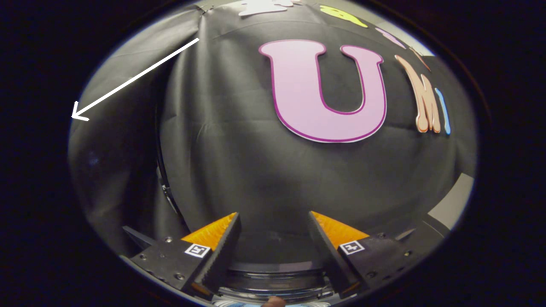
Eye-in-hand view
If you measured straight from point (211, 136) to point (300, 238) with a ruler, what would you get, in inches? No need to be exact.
about 16 inches
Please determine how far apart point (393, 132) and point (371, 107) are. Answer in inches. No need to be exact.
about 4 inches
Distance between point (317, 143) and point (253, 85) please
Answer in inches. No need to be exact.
about 8 inches
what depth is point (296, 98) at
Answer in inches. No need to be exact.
about 10 inches
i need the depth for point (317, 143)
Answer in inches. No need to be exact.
about 11 inches
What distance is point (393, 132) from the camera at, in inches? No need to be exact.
about 10 inches
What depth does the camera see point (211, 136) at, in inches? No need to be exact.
about 11 inches
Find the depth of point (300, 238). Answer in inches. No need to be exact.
about 14 inches
